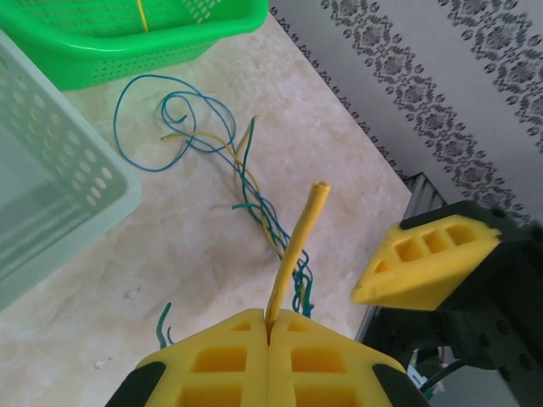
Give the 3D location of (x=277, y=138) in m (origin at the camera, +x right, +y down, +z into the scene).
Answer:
(0.014, -0.086, 0.425)

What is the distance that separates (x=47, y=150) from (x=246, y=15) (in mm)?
231

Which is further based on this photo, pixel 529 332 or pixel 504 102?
pixel 504 102

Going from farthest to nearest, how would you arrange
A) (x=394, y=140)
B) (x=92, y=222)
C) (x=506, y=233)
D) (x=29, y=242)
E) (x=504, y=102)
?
(x=394, y=140) → (x=504, y=102) → (x=29, y=242) → (x=92, y=222) → (x=506, y=233)

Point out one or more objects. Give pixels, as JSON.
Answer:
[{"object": "yellow cable", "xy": [296, 237]}, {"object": "cables", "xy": [259, 213]}]

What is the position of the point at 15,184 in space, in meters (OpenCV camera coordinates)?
(-0.182, -0.016, 0.240)

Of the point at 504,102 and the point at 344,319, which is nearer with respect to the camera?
the point at 344,319

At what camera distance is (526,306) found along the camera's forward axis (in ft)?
0.484

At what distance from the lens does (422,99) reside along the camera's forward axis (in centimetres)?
55.4

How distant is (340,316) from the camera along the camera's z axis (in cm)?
38.1

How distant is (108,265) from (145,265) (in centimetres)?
2.9

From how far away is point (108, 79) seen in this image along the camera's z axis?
295 mm

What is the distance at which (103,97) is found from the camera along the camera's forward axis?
306 millimetres

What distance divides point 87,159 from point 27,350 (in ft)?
0.424

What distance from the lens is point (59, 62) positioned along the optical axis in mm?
231

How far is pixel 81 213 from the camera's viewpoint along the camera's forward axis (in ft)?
0.851

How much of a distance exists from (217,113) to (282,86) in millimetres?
136

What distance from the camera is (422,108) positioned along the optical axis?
561mm
